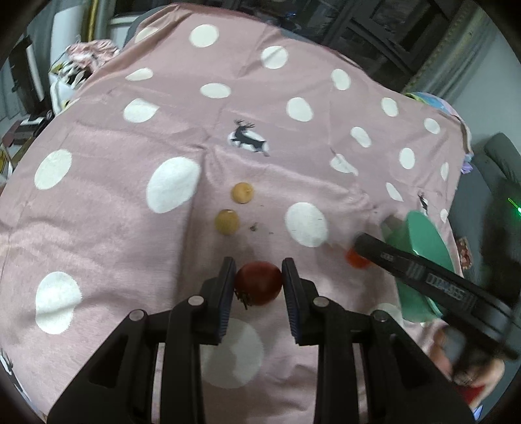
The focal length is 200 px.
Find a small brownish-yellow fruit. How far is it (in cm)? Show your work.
Pixel: (227, 219)
Edges: (214, 222), (239, 222)
Span in the image = 239 - 214 = 25 px
Real span: about 2.6 cm
Distance = focal length * real span / span in the image = 200 * 2.6 / 25 = 20.8 cm
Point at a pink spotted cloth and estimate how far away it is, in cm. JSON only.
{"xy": [109, 208], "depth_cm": 17.0}
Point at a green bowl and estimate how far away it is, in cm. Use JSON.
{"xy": [416, 230], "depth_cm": 28.0}
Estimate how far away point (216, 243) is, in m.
0.20
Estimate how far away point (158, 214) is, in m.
0.18
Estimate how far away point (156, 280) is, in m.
0.14
